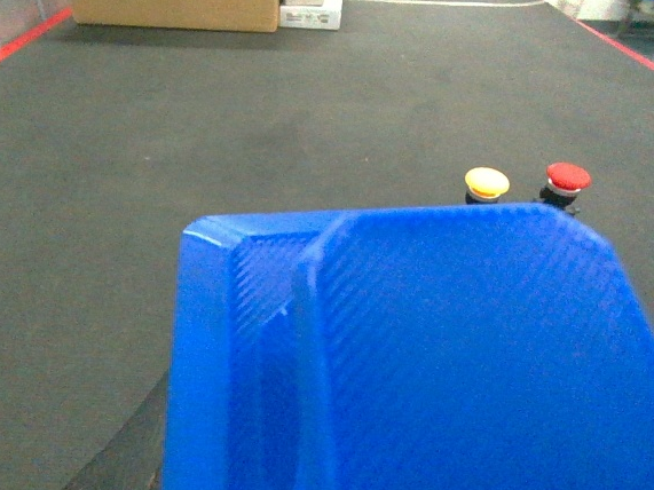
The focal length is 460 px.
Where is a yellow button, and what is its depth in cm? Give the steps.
Pixel: (487, 182)
Edge pixels: (466, 182), (509, 182)
Apparent size = 509 - 466 = 43 px
Real size ≈ 3.8 cm
Distance = focal length × real size / apparent size = 460 × 3.8 / 43 = 40.7 cm
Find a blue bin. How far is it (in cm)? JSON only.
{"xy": [418, 350], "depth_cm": 6.2}
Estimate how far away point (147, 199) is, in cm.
53.0
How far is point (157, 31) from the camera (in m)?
1.02
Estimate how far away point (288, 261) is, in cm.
8.0
